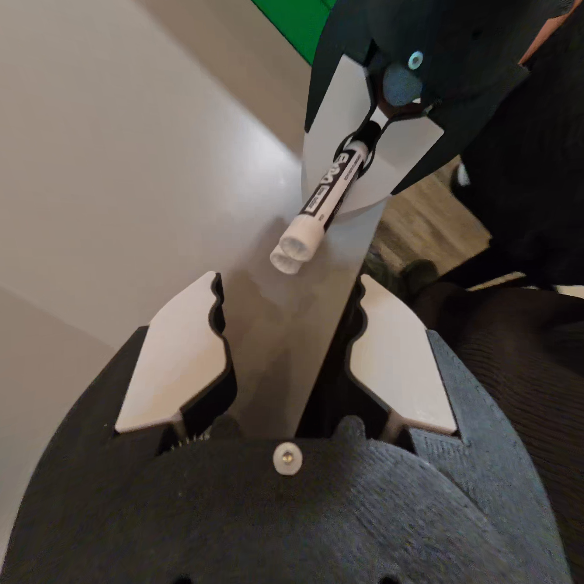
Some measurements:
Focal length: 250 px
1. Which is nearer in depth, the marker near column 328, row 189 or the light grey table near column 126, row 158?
The marker.
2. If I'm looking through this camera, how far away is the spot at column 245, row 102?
22.8 centimeters.
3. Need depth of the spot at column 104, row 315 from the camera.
13.2 centimeters.
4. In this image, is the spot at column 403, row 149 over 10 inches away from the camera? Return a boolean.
False
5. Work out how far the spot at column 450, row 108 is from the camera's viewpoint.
12.2 centimeters.
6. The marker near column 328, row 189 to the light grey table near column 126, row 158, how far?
13.7 centimeters.
